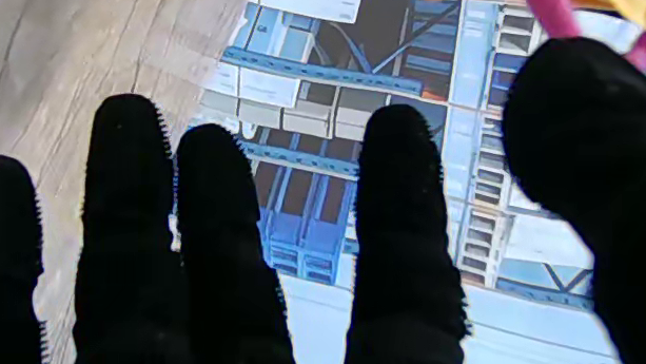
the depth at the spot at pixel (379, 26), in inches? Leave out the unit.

23.9

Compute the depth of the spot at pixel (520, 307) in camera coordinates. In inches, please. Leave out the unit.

19.2

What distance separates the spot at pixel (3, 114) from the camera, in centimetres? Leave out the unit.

21.4

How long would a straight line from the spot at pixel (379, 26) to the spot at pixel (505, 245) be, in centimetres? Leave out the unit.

25.1

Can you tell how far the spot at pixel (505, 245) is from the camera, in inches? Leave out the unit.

20.0

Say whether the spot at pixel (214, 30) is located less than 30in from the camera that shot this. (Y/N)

Y

